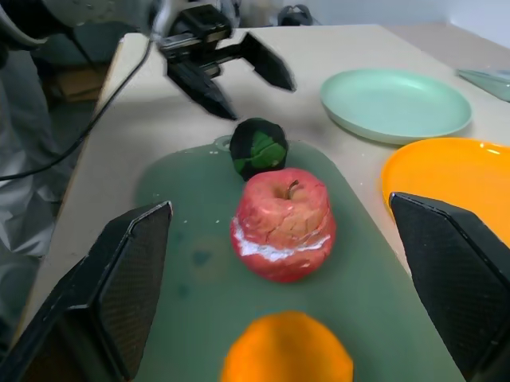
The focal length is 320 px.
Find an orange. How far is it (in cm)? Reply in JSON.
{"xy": [286, 349], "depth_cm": 15.1}
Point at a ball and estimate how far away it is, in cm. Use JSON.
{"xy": [257, 146], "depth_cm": 27.7}
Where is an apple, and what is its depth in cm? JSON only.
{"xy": [283, 223], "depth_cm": 20.1}
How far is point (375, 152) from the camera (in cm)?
36.5
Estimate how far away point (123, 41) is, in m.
0.648
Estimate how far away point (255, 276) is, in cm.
23.9
